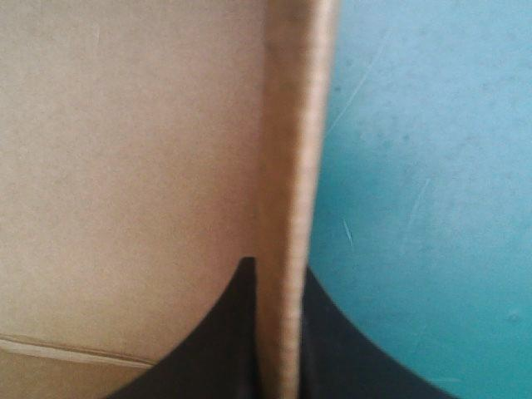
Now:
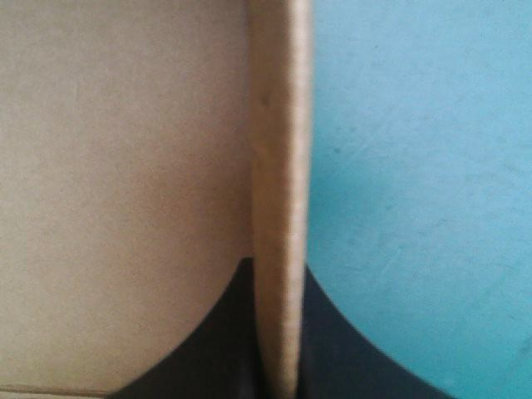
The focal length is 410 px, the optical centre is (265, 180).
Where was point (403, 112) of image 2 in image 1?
[414, 28]
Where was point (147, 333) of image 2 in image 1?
[195, 304]
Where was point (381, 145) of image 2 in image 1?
[396, 69]
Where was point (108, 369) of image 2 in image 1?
[165, 344]
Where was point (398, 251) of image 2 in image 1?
[437, 180]
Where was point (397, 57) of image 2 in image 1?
out of view
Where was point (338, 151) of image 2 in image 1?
[351, 86]
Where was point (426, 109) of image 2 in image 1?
[438, 19]
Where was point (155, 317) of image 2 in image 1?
[199, 287]
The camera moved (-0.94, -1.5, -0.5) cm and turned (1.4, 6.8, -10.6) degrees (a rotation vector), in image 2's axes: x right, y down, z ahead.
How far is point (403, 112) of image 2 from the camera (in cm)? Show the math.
Match in image 1: (414, 28)
Lens distortion: small
Without the rotation = (414, 28) rotated by (-1.4, -6.8, 10.6) degrees = (383, 69)
Parallax in y = 69 - 112 = -43 px
Pixels from centre = 69 - 180 = -111 px
Depth = (focal length × move down - pixels from centre × move ahead) / parallax = (410 × (-1.5) - (-111) × (-0.5)) / (-43) = (-615 - 55.5) / (-43) = -670.5 / (-43) = 15.6 cm
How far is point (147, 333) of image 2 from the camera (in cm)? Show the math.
Match in image 1: (195, 304)
Lens distortion: small
Without the rotation = (195, 304) rotated by (-1.4, -6.8, 10.6) degrees = (119, 299)
Parallax in y = 299 - 333 = -34 px
Pixels from centre = 299 - 180 = 119 px
Depth = (focal length × move down - pixels from centre × move ahead) / parallax = (410 × (-1.5) - 119 × (-0.5)) / (-34) = (-615 - (-59.5)) / (-34) = -555.5 / (-34) = 16.3 cm
